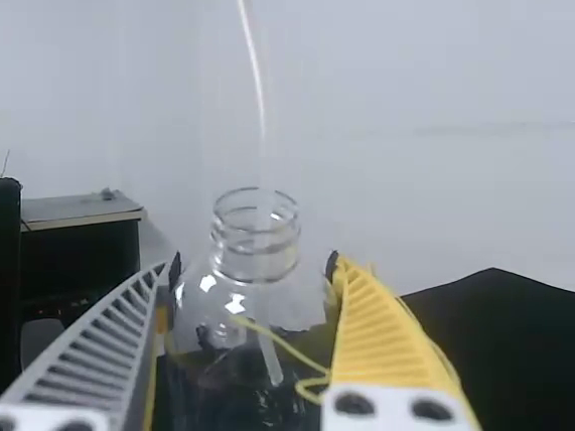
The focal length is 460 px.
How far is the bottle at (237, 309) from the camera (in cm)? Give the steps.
Actual size ≈ 4.2 cm
Edge pixels: (169, 309), (337, 309)
Size in the image = 337 - 169 = 168 px
Distance from the camera = focal length × actual size / size in the image = 460 × 4.2 / 168 = 11.5 cm
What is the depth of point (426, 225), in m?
0.711
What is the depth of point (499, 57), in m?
0.596
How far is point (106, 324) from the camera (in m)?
0.097
